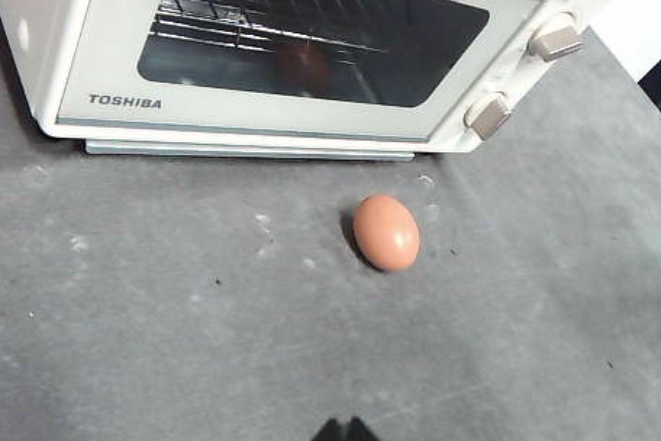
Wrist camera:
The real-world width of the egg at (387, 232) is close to 5 cm.
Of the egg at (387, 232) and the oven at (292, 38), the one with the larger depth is the egg.
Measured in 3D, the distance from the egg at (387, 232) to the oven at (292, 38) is 15 cm.
